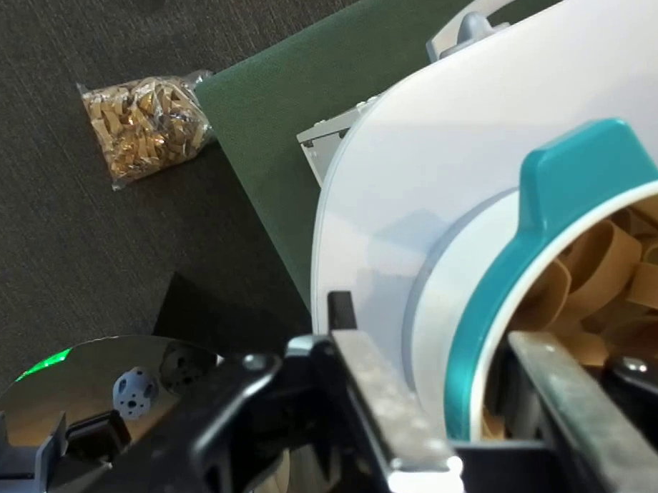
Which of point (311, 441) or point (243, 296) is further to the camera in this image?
point (243, 296)

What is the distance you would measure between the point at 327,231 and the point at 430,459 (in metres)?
0.140

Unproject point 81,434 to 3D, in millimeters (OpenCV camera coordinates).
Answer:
(-341, 259, 712)

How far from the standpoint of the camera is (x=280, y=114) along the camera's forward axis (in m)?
0.607

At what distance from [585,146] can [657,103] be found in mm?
116

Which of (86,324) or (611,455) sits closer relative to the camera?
(611,455)

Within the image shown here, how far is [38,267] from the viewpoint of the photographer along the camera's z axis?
99.6 centimetres

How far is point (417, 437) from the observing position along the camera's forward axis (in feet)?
0.275

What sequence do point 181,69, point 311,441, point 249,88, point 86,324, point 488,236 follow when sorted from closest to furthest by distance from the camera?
point 311,441
point 488,236
point 249,88
point 181,69
point 86,324

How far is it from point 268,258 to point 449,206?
87.4cm

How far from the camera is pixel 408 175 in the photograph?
0.211 m

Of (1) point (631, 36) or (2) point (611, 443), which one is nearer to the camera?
(2) point (611, 443)

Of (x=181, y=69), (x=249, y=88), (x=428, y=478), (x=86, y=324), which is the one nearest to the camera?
(x=428, y=478)

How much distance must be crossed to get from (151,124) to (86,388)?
17.60 inches

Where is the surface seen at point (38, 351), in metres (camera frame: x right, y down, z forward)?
(-0.582, 0.212, 1.032)

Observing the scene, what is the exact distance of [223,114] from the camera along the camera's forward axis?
0.602 metres

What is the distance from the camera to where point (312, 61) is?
0.600 metres

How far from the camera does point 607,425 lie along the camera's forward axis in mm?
91

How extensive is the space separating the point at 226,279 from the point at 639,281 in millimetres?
944

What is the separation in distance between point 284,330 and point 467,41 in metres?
0.926

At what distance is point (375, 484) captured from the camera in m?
0.083

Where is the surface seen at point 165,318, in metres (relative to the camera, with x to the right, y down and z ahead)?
(-0.248, 0.109, 0.786)

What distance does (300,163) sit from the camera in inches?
24.42
